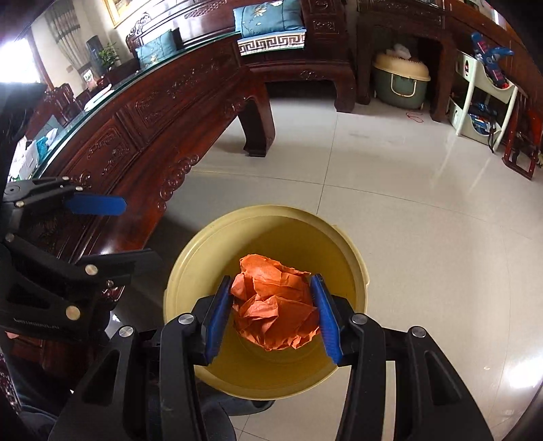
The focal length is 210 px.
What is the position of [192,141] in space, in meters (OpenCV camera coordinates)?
(-0.175, -0.194, 0.420)

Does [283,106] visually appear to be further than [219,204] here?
Yes

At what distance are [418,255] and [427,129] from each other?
0.77 meters

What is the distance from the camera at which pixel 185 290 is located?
309mm

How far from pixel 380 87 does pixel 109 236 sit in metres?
1.33

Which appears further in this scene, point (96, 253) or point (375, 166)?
point (375, 166)

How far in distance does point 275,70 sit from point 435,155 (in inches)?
34.11

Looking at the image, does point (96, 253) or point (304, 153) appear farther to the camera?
point (304, 153)

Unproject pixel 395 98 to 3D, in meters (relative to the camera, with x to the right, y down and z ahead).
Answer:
(0.705, -0.724, 0.843)

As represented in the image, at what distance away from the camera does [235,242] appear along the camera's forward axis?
371 millimetres

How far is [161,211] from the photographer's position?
36.8cm

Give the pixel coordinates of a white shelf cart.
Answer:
(481, 98)

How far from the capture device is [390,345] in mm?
61

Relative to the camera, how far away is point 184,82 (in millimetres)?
359

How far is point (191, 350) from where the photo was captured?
6.1 cm

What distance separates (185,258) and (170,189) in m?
0.16

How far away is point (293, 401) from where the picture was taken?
37.2 cm

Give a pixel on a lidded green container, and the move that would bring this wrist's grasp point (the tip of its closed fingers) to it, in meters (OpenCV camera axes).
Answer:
(400, 81), offset (0.694, -0.815, 0.606)

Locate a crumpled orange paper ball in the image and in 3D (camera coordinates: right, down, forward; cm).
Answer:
[273,315], at (0.1, 3.9, 8.6)

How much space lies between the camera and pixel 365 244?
552mm
